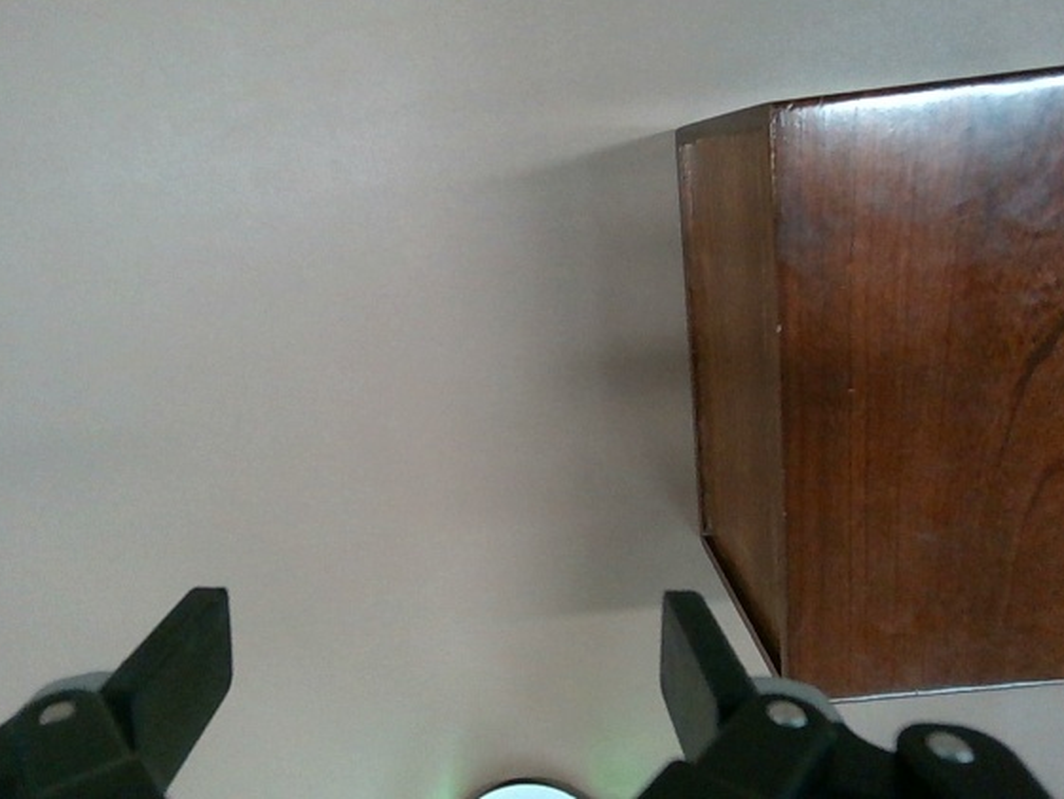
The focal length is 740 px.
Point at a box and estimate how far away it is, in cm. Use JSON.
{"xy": [905, 384], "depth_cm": 38.6}
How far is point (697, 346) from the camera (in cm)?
57.8
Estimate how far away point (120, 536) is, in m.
0.66
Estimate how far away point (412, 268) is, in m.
0.59
